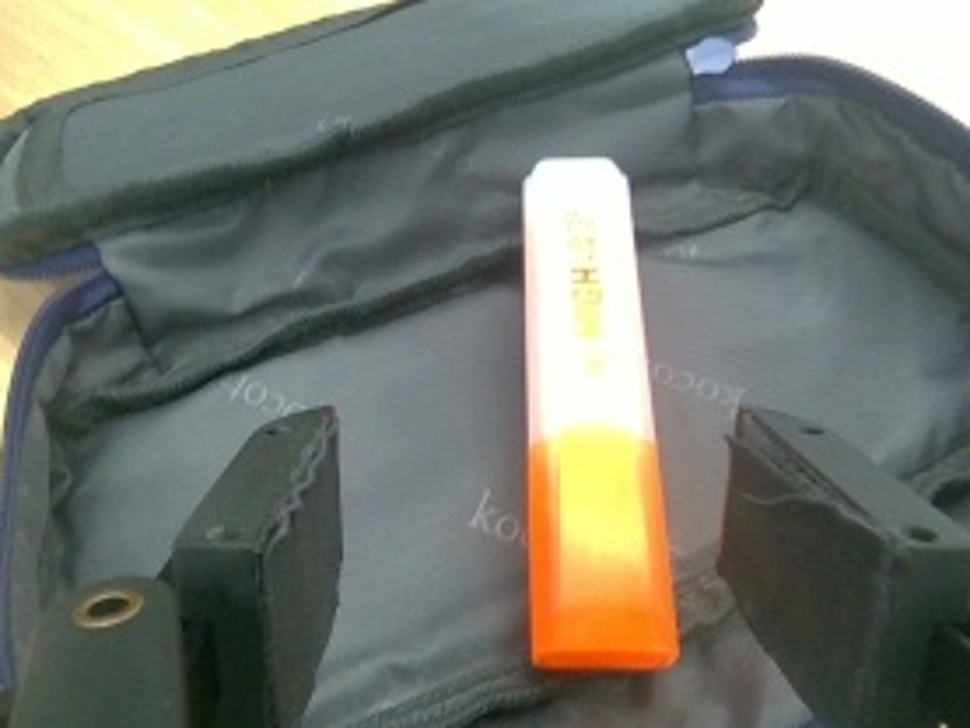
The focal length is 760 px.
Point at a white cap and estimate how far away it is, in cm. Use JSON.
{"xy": [593, 411], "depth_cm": 14.4}
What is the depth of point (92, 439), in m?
0.169
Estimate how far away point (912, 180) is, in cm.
17.8
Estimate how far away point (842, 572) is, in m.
0.074
